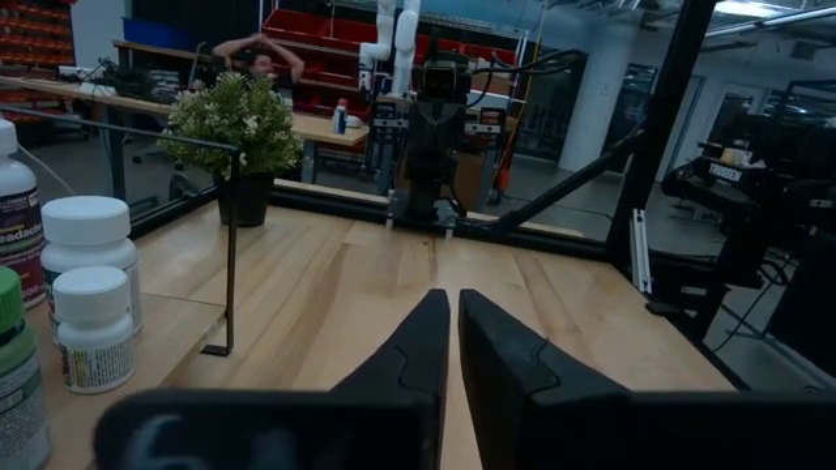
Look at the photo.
Lateral offset direction of the small white bottle @ [92, 289] relative to the TCP: left or right?
Answer:
left
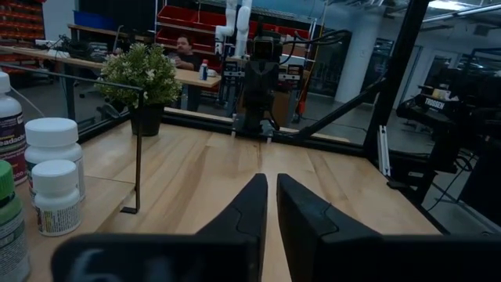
Lateral offset direction of the white bottle @ [55, 173] relative to the TCP: left or right?
Answer:
left
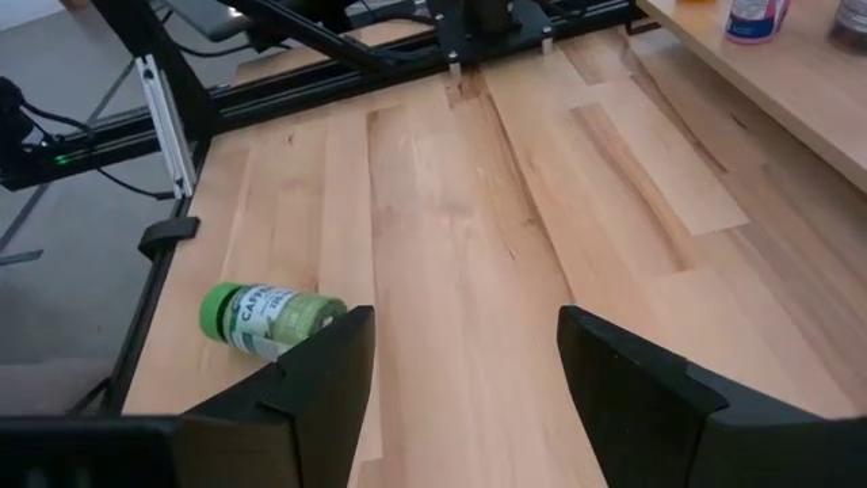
Lateral offset direction of the green medicine bottle relative to the TCP: left or right?
Answer:
left
